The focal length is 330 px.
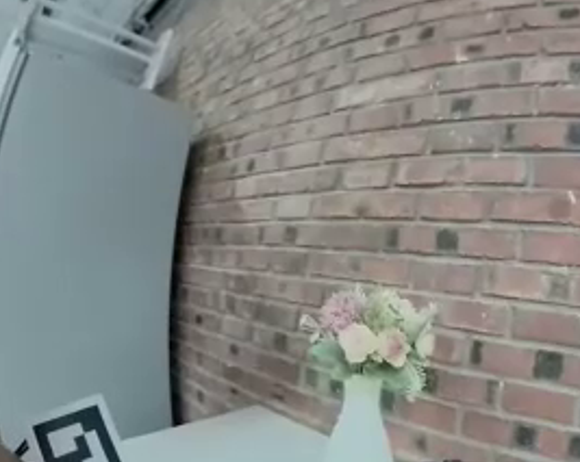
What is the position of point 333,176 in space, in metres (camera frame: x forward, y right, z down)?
(0.710, 0.086, -0.115)

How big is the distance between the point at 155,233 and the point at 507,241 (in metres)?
0.94

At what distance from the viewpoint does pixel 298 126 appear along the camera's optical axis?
0.83 metres

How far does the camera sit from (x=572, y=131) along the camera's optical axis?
375 millimetres

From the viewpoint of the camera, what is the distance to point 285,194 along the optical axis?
817mm

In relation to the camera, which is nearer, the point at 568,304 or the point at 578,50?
the point at 568,304

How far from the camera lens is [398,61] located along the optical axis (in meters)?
0.65

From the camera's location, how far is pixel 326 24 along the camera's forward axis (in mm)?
852

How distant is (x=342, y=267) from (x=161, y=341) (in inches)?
26.61

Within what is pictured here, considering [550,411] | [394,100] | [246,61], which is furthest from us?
[246,61]

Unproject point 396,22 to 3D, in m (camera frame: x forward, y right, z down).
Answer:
(0.680, 0.195, -0.474)

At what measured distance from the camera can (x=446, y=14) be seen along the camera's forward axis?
591 millimetres

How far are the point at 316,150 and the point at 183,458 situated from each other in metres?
0.67

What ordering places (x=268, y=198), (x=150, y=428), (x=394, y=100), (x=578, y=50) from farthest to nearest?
1. (x=150, y=428)
2. (x=268, y=198)
3. (x=394, y=100)
4. (x=578, y=50)

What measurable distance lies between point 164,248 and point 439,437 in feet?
2.97

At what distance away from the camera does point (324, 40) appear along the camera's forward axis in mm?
839

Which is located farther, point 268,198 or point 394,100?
point 268,198

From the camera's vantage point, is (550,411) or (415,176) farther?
(415,176)

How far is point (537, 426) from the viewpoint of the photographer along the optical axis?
0.33 metres

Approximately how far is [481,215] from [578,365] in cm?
28.0

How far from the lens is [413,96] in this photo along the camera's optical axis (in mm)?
602

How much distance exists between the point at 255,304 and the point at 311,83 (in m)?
0.56

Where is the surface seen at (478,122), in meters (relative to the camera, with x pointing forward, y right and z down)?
(0.494, 0.300, -0.199)
